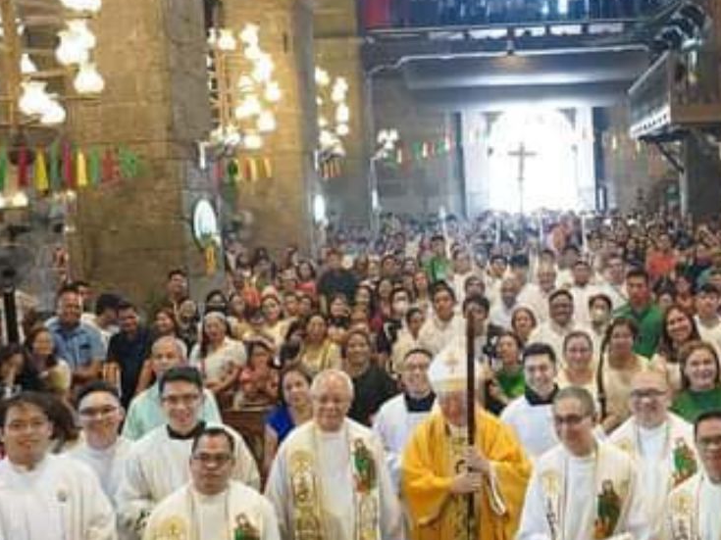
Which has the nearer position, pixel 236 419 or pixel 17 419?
pixel 17 419

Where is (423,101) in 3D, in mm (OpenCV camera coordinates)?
(1755, -4599, 26007)

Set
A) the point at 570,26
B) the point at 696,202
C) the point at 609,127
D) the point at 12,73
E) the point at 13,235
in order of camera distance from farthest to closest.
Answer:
the point at 609,127 > the point at 570,26 > the point at 696,202 > the point at 13,235 > the point at 12,73

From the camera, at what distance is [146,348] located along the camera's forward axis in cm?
793

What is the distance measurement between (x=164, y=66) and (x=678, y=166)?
12954 mm

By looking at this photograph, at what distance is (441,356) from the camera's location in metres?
6.49

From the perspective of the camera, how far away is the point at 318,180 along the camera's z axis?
16.4m

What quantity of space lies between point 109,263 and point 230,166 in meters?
3.16

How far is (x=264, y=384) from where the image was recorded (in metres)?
6.20

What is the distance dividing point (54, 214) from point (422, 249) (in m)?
6.43

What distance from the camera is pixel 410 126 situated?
30895 mm

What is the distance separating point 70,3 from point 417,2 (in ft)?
55.2

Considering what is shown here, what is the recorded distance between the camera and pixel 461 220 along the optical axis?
101 ft

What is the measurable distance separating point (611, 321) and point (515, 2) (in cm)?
1980

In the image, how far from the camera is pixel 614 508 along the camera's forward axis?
12.7 feet

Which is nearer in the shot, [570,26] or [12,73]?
[12,73]

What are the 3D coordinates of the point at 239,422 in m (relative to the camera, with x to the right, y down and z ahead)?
(-0.68, 0.89, 5.74)

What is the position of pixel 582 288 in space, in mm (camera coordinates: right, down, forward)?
(2543, 212, 10646)

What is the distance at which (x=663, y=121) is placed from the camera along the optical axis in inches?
624

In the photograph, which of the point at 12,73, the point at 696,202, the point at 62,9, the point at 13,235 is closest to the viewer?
the point at 12,73

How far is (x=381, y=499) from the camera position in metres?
4.73

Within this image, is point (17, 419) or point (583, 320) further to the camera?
point (583, 320)

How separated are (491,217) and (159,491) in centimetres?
2395
